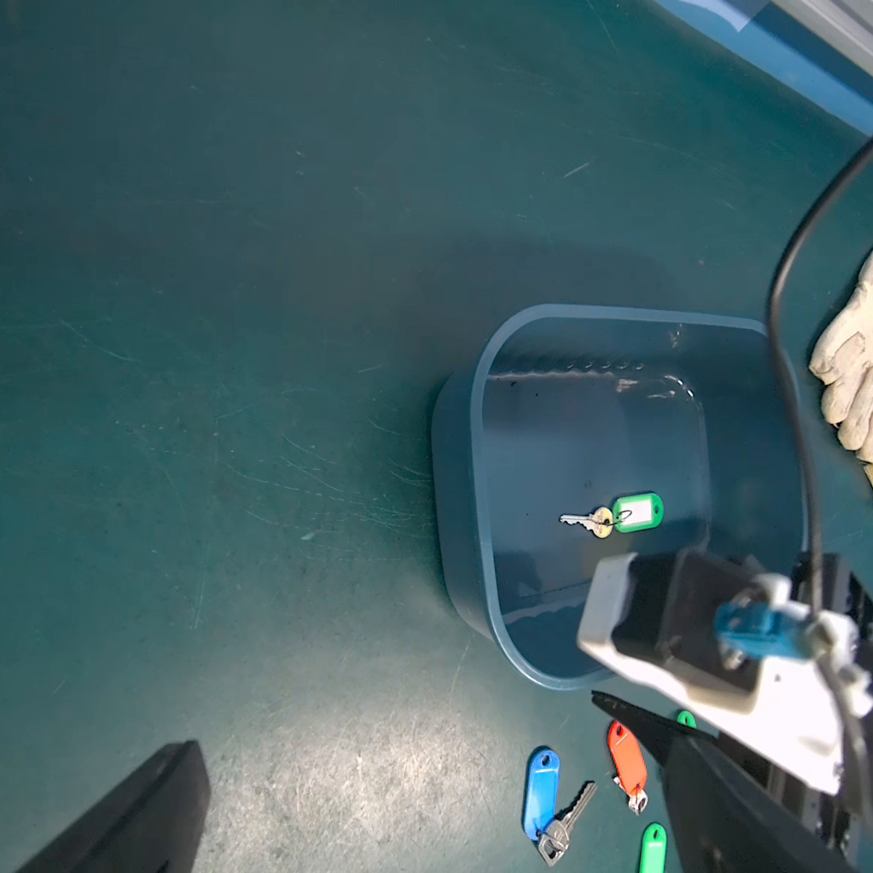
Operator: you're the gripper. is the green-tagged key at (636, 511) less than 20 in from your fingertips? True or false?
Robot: true
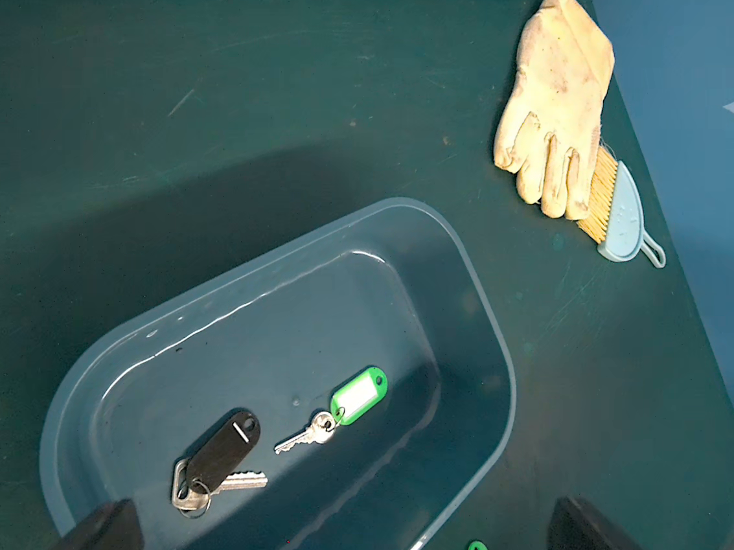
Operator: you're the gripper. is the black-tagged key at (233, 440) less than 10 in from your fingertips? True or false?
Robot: true
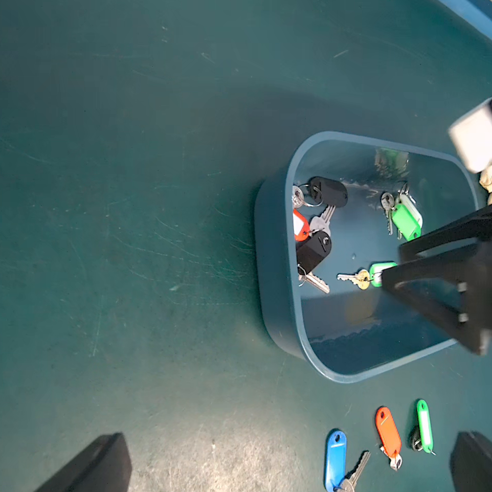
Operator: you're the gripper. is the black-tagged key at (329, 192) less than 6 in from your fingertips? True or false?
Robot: false
